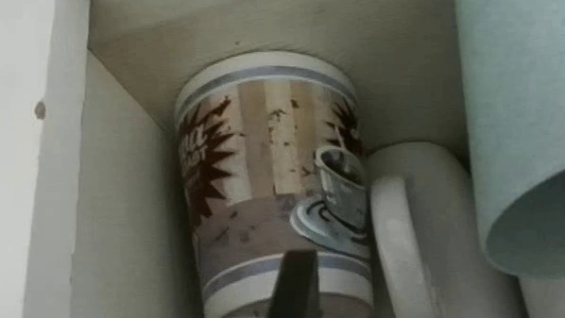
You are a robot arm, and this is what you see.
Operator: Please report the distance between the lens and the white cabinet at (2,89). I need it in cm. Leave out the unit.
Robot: 23.9
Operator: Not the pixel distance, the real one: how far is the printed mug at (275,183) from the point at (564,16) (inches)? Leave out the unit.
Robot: 4.9
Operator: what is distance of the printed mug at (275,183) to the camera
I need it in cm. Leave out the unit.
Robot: 27.4
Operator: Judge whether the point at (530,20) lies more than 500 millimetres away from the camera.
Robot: No
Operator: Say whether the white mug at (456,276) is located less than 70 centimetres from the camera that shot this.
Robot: Yes
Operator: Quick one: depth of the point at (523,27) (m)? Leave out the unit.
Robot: 0.207
